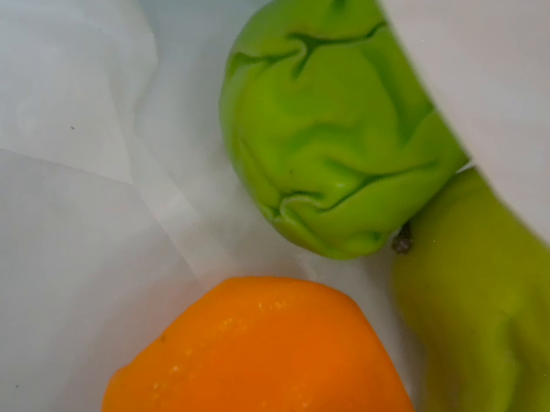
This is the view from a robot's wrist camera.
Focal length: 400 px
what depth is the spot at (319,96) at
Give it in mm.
It's about 86mm away.
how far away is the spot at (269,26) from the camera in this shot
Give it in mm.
Estimated at 95mm.
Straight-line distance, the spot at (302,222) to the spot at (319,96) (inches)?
Approximately 1.1in.
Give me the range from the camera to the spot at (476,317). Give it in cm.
I'd say 8.5cm.
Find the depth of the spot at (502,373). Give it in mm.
Somewhere near 86mm.
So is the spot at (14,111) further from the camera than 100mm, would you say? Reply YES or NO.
YES
